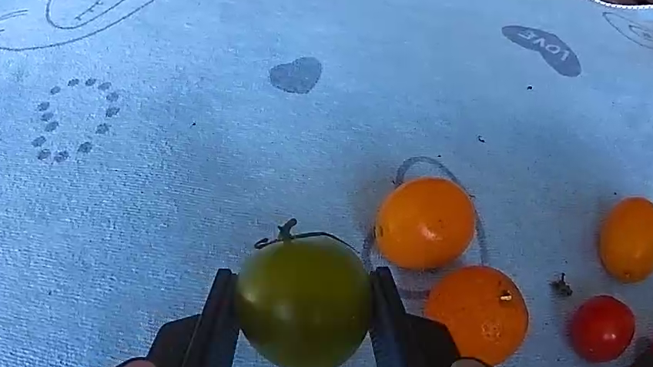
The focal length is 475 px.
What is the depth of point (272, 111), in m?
0.253
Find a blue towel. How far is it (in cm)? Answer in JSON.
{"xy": [124, 130], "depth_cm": 22.9}
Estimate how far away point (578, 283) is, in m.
0.189
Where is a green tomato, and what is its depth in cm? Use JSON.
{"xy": [305, 311], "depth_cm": 10.1}
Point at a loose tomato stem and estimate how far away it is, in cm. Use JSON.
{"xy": [563, 286], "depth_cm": 18.6}
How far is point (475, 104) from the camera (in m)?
0.276
